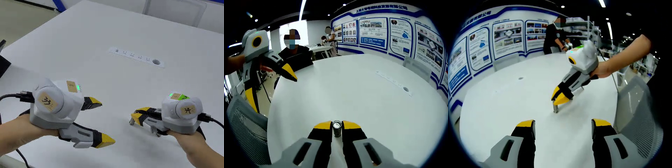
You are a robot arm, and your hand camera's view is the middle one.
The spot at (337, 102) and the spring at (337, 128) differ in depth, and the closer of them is the spring at (337, 128).
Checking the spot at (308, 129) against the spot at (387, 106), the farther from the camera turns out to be the spot at (387, 106).
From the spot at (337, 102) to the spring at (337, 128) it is 12.7 cm.
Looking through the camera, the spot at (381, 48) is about 170.7 cm away.
